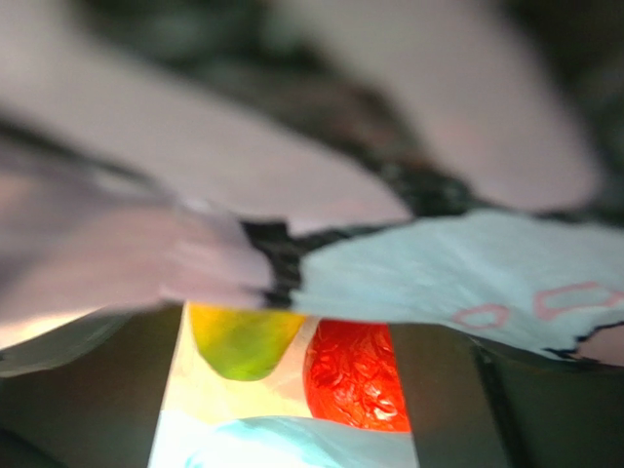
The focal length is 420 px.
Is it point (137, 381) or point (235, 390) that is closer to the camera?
point (137, 381)

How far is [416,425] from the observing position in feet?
0.388

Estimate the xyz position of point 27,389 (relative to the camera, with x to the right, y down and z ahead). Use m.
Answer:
(-0.042, 0.023, 0.059)

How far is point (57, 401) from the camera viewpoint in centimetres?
6.8

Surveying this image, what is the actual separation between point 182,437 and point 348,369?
0.133 metres

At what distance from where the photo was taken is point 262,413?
235 mm

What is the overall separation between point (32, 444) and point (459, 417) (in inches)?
3.10

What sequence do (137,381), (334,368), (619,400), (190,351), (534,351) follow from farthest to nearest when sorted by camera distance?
(190,351) → (334,368) → (137,381) → (534,351) → (619,400)

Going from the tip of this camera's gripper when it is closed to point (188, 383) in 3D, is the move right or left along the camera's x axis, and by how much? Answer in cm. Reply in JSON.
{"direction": "left", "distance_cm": 5.9}

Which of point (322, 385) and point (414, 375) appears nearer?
point (414, 375)

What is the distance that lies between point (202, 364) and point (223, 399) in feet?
0.082

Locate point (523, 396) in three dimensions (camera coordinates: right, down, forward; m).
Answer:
(0.032, 0.025, 0.066)

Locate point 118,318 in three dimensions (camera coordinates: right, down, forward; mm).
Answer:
(-46, 20, 98)

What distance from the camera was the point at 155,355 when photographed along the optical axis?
4.61 inches

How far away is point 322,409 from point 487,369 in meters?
0.116

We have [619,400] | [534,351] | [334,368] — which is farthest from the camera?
[334,368]

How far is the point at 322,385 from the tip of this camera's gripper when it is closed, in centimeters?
5.7

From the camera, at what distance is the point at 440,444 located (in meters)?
0.101

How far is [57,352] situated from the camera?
0.251ft

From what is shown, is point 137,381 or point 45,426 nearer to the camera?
point 45,426

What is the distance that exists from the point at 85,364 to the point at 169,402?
179mm

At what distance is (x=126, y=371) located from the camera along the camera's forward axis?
96 mm

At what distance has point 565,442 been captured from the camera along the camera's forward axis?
2.37 inches

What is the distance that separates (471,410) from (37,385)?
77mm

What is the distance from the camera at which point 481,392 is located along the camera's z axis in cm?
7.9

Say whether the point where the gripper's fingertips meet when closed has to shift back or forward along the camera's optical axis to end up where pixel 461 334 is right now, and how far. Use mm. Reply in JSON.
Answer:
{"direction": "back", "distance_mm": 61}

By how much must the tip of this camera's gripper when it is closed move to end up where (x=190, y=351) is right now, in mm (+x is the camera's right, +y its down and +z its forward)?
(-56, 48, 76)
